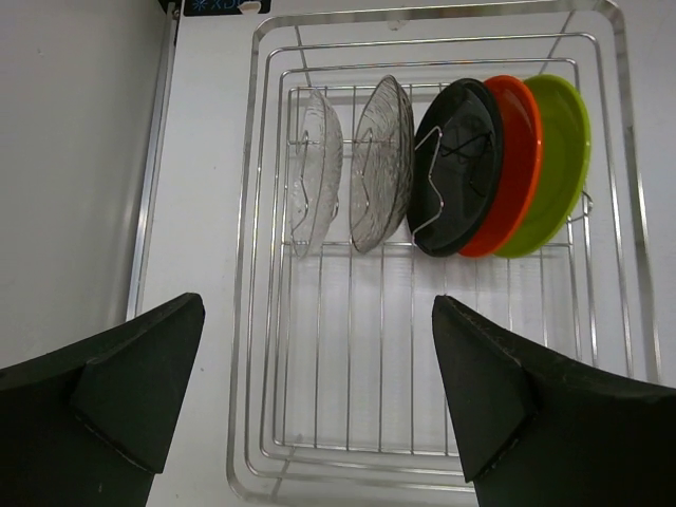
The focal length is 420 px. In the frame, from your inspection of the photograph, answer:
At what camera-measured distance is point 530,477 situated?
0.076 metres

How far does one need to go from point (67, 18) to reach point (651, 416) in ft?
1.625

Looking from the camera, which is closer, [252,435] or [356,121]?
[252,435]

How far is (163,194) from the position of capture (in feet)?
1.545

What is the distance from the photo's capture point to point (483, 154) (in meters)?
0.302

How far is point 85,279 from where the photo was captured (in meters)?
0.426

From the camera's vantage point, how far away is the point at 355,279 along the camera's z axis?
0.430 m

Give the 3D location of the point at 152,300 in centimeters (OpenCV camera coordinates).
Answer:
(-19.4, 4.7, 45.2)

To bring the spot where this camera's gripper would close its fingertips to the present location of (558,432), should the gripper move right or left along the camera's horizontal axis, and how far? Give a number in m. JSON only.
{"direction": "right", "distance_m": 0.042}

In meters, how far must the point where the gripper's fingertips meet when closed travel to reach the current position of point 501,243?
0.214

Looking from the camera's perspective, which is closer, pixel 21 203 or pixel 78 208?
pixel 21 203

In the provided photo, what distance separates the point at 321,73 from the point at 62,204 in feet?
0.991

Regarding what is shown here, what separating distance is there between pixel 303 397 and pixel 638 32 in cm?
52.0

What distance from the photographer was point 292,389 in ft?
1.373

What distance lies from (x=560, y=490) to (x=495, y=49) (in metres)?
0.489

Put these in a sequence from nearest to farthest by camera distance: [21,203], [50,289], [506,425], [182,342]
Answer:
[506,425] → [182,342] → [21,203] → [50,289]

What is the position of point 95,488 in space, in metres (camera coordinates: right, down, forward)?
(-0.049, 0.049, 0.086)

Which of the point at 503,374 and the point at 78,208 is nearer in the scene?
the point at 503,374

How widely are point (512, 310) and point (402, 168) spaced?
0.649 ft

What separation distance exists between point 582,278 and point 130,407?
1.395ft

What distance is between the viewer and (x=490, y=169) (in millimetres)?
291

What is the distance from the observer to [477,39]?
388 millimetres

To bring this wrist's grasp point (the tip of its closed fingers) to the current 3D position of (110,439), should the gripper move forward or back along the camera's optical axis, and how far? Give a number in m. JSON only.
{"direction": "back", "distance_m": 0.059}

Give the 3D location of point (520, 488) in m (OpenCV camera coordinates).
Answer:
(0.037, 0.046, 0.081)

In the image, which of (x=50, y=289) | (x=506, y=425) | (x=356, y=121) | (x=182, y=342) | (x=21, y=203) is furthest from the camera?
(x=356, y=121)

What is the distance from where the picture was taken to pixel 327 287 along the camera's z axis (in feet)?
1.415

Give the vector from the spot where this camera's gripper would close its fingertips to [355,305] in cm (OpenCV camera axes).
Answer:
(3.1, 3.3, 27.6)
